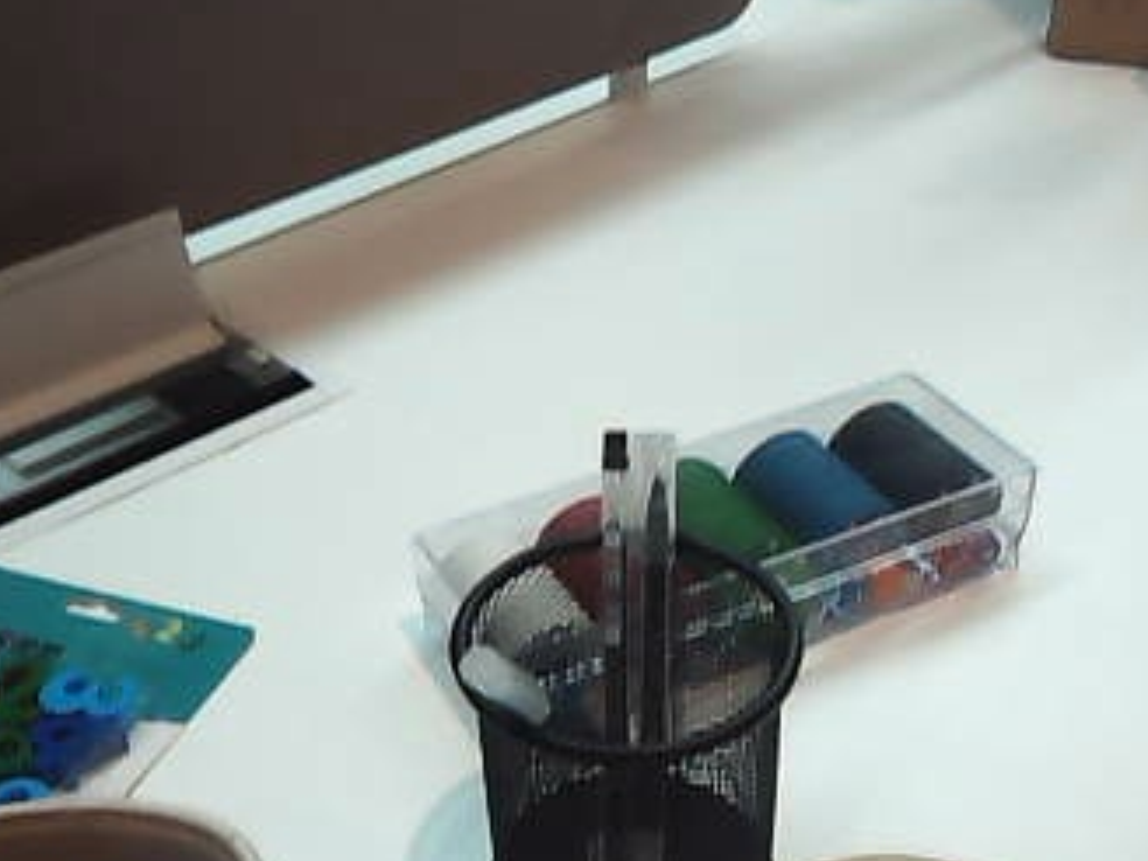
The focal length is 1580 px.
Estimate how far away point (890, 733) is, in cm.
51.0
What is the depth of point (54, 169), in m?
0.706
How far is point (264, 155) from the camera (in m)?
0.774
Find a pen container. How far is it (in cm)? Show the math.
Position in the image: (628, 838)
Opposite edges: (484, 764), (775, 764)
Size in pixels = 775 − 484 = 291 px
Physical size ≈ 7.4 cm
Depth = focal length × physical size / size in pixels = 1580 × 7.4 / 291 = 40.2 cm
